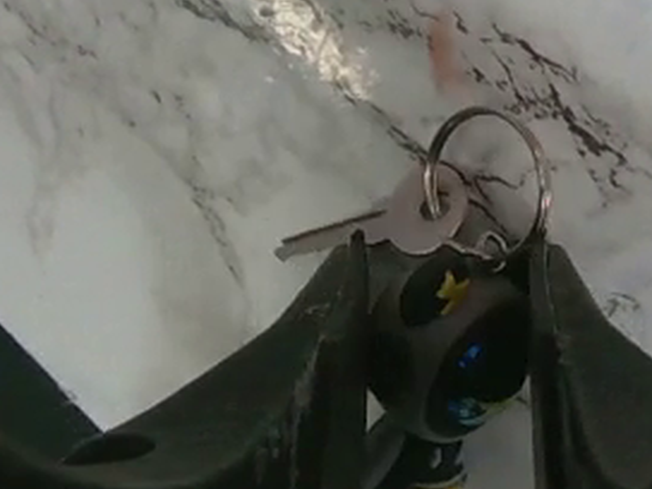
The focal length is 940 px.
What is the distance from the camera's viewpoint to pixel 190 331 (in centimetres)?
17.0

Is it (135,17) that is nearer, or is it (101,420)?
(135,17)

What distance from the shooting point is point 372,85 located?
14.8 cm

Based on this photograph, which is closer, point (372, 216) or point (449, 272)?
point (449, 272)

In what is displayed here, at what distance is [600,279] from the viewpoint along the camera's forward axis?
0.487 feet

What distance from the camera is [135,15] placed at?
155 mm

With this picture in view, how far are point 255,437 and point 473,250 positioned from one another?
6.9 cm

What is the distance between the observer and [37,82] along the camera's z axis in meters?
0.163

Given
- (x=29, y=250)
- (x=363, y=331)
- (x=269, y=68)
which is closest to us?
(x=363, y=331)

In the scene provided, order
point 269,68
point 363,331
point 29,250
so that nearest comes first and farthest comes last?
point 363,331, point 269,68, point 29,250

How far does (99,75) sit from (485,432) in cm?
8.7

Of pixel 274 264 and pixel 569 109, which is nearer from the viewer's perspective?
pixel 569 109

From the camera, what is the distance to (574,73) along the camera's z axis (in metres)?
0.140

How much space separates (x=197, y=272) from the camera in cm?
16.6

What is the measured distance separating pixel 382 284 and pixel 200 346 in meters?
0.045

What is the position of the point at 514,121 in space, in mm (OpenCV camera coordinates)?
(29, -19, 144)

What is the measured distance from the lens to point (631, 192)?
143 millimetres

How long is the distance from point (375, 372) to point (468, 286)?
1.8cm

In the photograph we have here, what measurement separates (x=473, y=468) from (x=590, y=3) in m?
0.081

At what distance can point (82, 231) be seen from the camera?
16.9 centimetres

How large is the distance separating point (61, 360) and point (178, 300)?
25mm

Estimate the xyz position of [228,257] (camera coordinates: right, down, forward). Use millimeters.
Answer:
(-16, 2, 164)

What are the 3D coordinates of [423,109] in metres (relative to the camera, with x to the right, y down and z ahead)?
(0.015, -0.021, 0.147)
